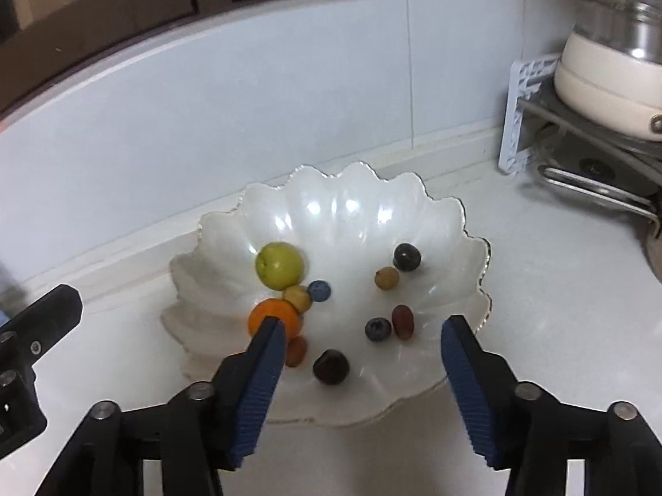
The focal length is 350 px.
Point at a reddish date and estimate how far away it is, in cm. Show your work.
Pixel: (403, 320)
Opposite edges: (403, 304), (403, 340)
Span in pixels = 340 − 304 = 36 px
Physical span ≈ 3.1 cm
Distance from the camera = focal length × physical span ÷ span in pixels = 350 × 3.1 ÷ 36 = 30.1 cm
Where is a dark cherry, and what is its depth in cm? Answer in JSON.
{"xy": [331, 368], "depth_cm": 25.7}
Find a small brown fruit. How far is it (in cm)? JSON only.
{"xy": [295, 350], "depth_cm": 27.9}
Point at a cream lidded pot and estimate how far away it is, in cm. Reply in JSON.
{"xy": [621, 87], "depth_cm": 26.2}
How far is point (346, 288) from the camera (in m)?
0.342
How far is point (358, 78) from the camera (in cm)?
36.1
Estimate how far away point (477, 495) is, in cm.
19.2
